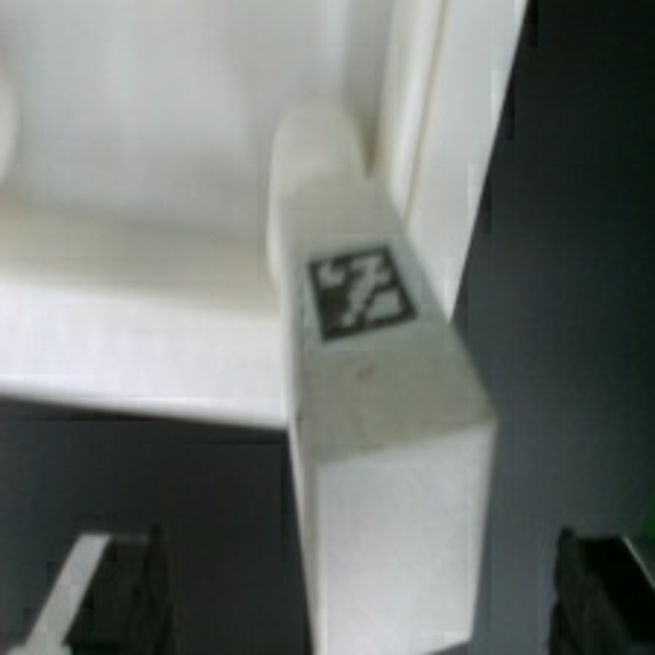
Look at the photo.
further back: the spot at pixel (x=407, y=153) or the spot at pixel (x=635, y=381) ... The spot at pixel (x=635, y=381)
the spot at pixel (x=285, y=150) depth estimate ... 14.8 centimeters
the spot at pixel (x=10, y=95) depth value ... 15.0 centimeters
